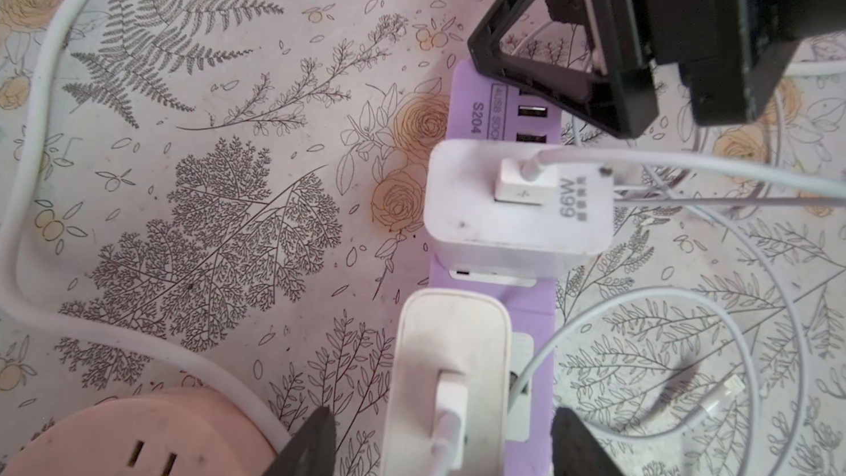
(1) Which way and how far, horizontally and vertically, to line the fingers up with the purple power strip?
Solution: Right 2.1 cm and up 4.8 cm.
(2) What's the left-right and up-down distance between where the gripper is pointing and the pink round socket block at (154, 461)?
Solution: Left 9.8 cm and down 4.3 cm.
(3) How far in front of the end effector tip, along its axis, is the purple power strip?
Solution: 9.9 cm.
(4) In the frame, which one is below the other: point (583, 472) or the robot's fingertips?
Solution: Point (583, 472).
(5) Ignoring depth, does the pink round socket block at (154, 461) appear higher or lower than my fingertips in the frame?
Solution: Lower.
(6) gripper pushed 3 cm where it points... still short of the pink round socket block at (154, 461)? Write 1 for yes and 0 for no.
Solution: 0
